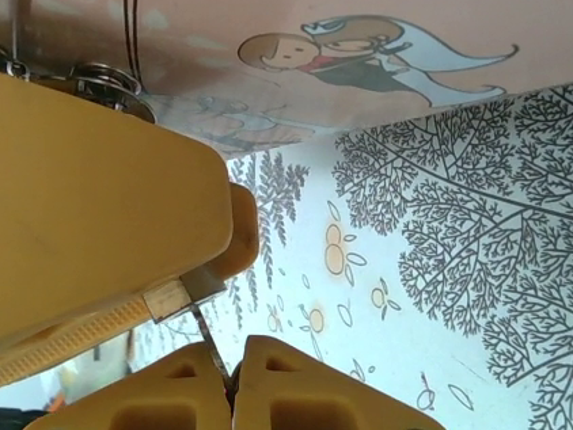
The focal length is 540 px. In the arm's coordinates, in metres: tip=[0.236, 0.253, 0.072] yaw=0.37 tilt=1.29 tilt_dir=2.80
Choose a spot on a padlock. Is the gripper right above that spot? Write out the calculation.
Padlock: at (169, 297)
Spot straight below the gripper: (497, 354)
Gap right in the picture ≈ 0.011 m (as if seen from straight overhead; perspective puts the point's pixel left of the landing spot)
Gap up in the picture ≈ 0.013 m
Picture right, in the arm's axes = (cos(yaw), sin(yaw)) = (cos(0.37), sin(0.37)) = (0.932, 0.362)
Picture up, in the arm's axes = (-sin(yaw), cos(yaw)) = (-0.362, 0.932)
Move = gap right × picture right + gap up × picture up = 0.011 × (0.932, 0.362) + 0.013 × (-0.362, 0.932) = (0.006, 0.016) m
Target = tip + move = (0.236, 0.253) + (0.006, 0.016) = (0.242, 0.269) m
Distance to move = √(0.006² + 0.016²) = 0.017 m
Lined up (within 0.02 m)? 0.017 < 0.02, so yes
